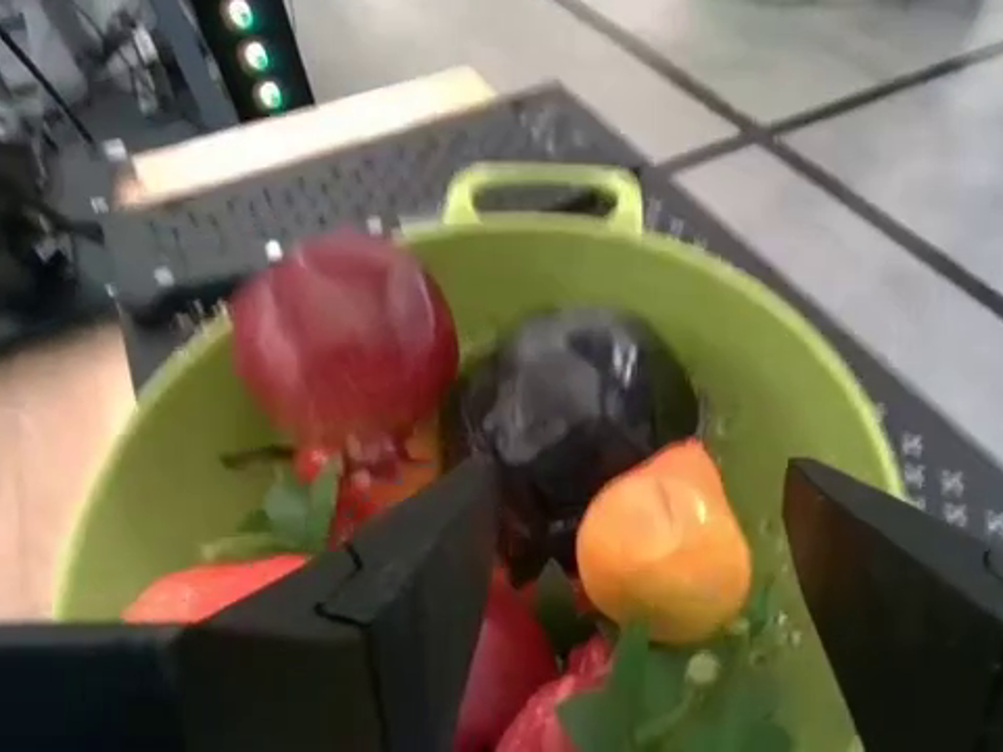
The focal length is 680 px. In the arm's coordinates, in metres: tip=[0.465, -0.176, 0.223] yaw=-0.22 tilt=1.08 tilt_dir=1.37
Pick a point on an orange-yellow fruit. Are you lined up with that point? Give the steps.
Orange-yellow fruit: pixel (663, 550)
Going straight down, the gripper lands at: (647, 519)
Offset right in the image ≈ 0.002 m
Offset up in the image ≈ -0.006 m
Image right, in the arm's axes = (cos(yaw), sin(yaw)) = (cos(-0.22), sin(-0.22)) = (0.976, -0.218)
Image up, in the arm's axes = (-sin(yaw), cos(yaw)) = (0.218, 0.976)
Move = offset right × image right + offset up × image up = 0.002 × (0.976, -0.218) + (-0.006) × (0.218, 0.976) = (0.001, -0.006) m
Target = tip + move = (0.465, -0.176) + (0.001, -0.006) = (0.466, -0.182) m
Distance to move = √(0.001² + (-0.006)²) = 0.006 m
Lined up (within 0.02 m)? 0.006 < 0.02, so yes
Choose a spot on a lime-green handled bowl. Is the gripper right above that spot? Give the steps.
Lime-green handled bowl: pixel (519, 264)
Going straight down, the gripper lands at: (647, 519)
Offset right in the image ≈ -0.029 m
Offset up in the image ≈ 0.082 m
Image right, in the arm's axes = (cos(yaw), sin(yaw)) = (cos(-0.22), sin(-0.22)) = (0.976, -0.218)
Image up, in the arm's axes = (-sin(yaw), cos(yaw)) = (0.218, 0.976)
Move = offset right × image right + offset up × image up = -0.029 × (0.976, -0.218) + 0.082 × (0.218, 0.976) = (-0.010, 0.086) m
Target = tip + move = (0.465, -0.176) + (-0.010, 0.086) = (0.455, -0.090) m
Distance to move = √((-0.010)² + 0.086²) = 0.087 m
Lined up (within 0.02 m)? 0.087 ≥ 0.02, so no
